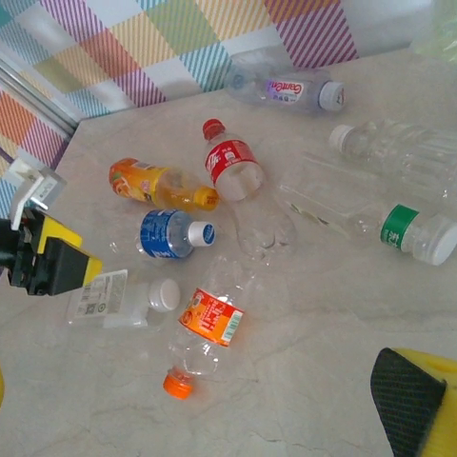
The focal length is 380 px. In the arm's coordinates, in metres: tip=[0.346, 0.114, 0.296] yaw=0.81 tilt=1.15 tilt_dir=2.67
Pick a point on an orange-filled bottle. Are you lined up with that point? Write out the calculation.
Orange-filled bottle: at (169, 188)
Spot straight below the gripper: (385, 449)
Gap right in the picture ≈ -0.176 m
Gap up in the picture ≈ 0.321 m
Picture right, in the arm's axes = (cos(yaw), sin(yaw)) = (cos(0.81), sin(0.81)) = (0.689, 0.724)
Picture up, in the arm's axes = (-sin(yaw), cos(yaw)) = (-0.724, 0.689)
Move = gap right × picture right + gap up × picture up = -0.176 × (0.689, 0.724) + 0.321 × (-0.724, 0.689) = (-0.354, 0.094) m
Goal = tip + move = (0.346, 0.114) + (-0.354, 0.094) = (-0.008, 0.208) m
Length of the move = √((-0.354)² + 0.094²) = 0.366 m
Lined up (within 0.02 m)? 0.366 ≥ 0.02, so no
